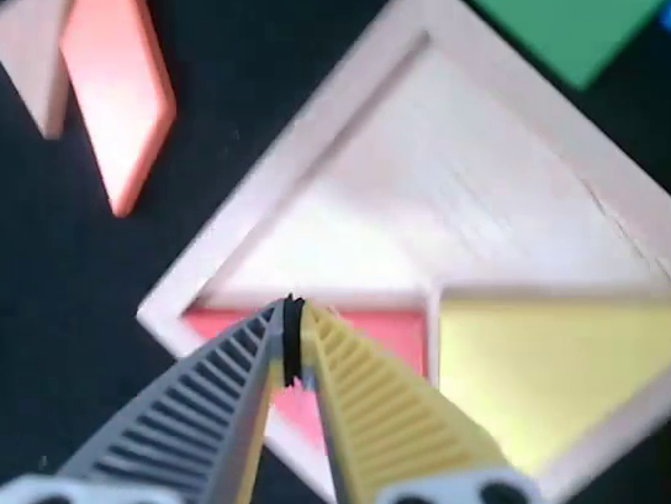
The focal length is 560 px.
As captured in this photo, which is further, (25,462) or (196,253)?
(25,462)

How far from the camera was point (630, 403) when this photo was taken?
0.152 metres

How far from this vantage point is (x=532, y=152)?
14.4 centimetres

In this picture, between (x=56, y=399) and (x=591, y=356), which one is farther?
(x=56, y=399)

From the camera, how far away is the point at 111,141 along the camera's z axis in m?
0.156

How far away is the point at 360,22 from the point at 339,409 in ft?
0.326

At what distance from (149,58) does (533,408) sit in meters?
0.140

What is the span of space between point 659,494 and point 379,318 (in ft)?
0.298

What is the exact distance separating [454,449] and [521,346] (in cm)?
7.5

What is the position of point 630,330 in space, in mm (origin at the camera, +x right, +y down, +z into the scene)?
(76, 20, 148)

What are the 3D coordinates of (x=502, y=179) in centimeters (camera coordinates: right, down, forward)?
(4.4, -1.9, 14.8)

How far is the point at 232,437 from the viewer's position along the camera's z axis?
0.089 meters

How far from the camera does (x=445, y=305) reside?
156 millimetres

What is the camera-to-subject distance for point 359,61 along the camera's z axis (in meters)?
0.144

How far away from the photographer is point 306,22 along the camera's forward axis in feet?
0.481

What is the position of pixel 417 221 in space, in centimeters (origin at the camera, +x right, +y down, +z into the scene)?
(2.2, -0.8, 15.4)

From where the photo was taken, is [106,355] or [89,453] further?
[106,355]

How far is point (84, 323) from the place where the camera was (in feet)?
0.575

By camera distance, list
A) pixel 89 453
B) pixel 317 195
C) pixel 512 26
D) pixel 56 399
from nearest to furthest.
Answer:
pixel 89 453 < pixel 512 26 < pixel 317 195 < pixel 56 399

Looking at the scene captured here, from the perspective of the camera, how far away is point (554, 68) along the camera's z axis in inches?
5.34

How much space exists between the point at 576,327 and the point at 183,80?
125 mm

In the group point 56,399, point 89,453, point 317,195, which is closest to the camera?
point 89,453

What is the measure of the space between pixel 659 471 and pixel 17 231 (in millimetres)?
199
